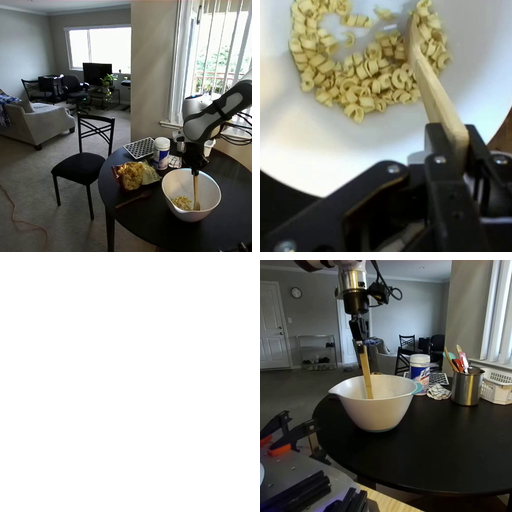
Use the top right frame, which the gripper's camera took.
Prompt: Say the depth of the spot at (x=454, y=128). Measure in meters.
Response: Approximately 0.156 meters.

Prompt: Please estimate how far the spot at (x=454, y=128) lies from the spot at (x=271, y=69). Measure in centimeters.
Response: About 22.7 centimeters apart.

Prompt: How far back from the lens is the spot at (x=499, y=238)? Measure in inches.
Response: 3.5 inches.

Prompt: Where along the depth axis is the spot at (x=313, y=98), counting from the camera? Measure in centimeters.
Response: Roughly 36.4 centimeters from the viewpoint.

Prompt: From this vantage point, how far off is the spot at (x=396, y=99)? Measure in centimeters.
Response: 38.7 centimeters from the camera.

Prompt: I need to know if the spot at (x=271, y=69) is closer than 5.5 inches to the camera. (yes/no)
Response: No

